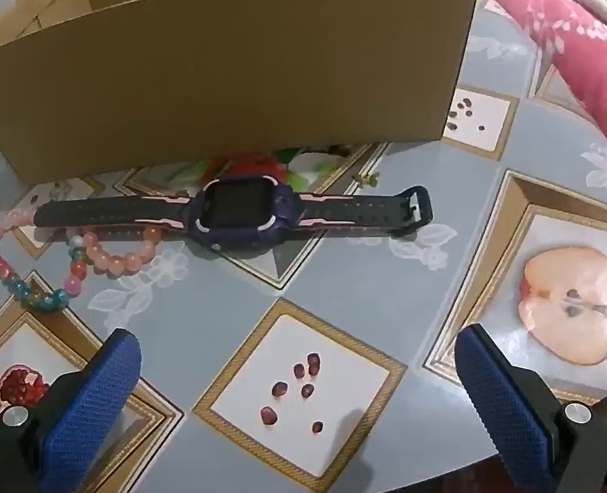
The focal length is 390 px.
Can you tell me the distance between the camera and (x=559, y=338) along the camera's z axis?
0.156m

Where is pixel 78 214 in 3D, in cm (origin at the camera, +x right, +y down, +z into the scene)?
(-13.3, -1.7, 20.3)

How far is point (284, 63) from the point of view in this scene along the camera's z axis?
186mm

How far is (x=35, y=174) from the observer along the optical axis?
22.8 cm

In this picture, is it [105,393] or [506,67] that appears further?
[506,67]

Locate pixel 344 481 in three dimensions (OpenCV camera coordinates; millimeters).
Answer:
(17, 96, 138)

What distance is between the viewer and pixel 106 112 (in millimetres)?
197

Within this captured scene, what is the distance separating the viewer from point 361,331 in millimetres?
171

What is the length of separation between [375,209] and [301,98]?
0.245 feet

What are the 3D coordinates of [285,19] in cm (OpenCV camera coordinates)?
(-0.8, -10.7, 16.2)

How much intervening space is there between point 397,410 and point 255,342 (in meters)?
0.070

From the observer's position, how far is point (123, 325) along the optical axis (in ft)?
0.582

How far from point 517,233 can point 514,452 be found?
15.0cm

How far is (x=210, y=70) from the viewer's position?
7.25 inches

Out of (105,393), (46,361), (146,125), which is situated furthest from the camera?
(146,125)

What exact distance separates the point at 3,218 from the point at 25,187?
30 mm

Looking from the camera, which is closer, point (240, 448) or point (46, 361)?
point (240, 448)

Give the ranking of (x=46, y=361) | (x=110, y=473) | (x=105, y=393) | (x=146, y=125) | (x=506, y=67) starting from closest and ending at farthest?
(x=105, y=393) → (x=110, y=473) → (x=46, y=361) → (x=146, y=125) → (x=506, y=67)

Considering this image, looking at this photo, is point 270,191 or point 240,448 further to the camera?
point 270,191

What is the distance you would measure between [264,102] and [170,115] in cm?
5.5

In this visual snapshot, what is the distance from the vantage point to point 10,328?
176 mm

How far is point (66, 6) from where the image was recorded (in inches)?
10.17

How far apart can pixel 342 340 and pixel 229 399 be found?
0.185 ft
